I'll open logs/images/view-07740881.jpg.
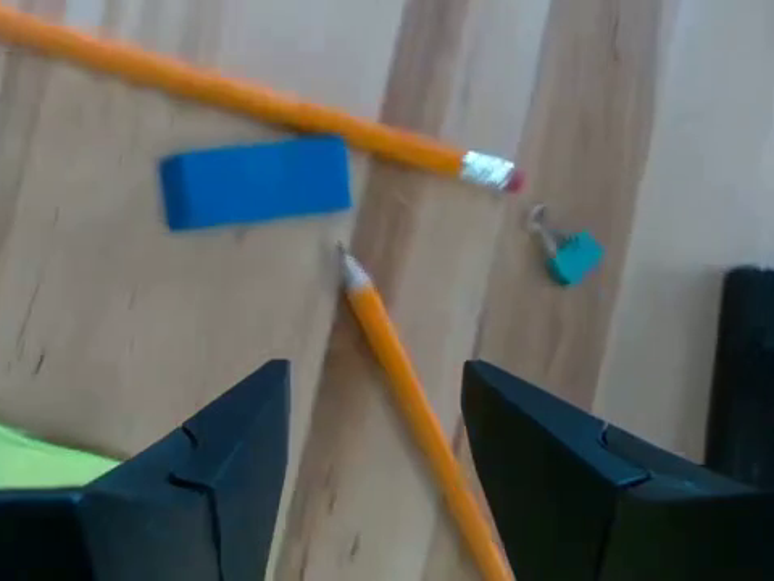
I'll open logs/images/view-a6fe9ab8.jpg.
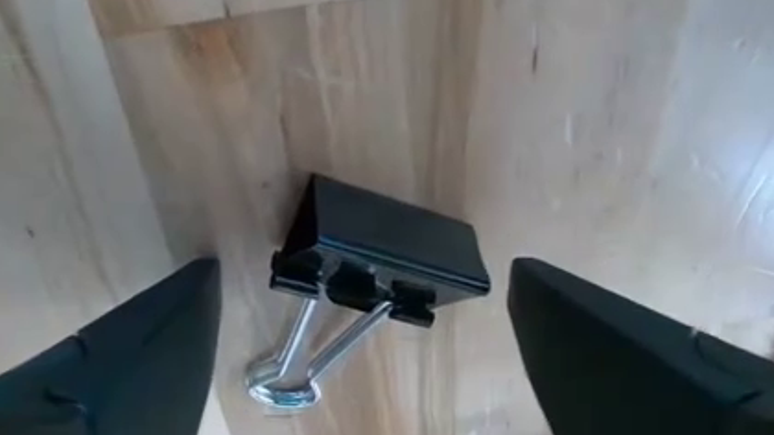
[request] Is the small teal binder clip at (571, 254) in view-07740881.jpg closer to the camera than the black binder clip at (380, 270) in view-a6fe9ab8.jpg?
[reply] nope
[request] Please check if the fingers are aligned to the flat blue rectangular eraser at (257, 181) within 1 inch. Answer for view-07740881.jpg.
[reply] nope
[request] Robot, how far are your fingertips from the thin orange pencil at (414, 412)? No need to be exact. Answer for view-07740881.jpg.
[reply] 2 inches
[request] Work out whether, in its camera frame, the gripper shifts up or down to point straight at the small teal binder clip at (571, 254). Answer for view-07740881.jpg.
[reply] up
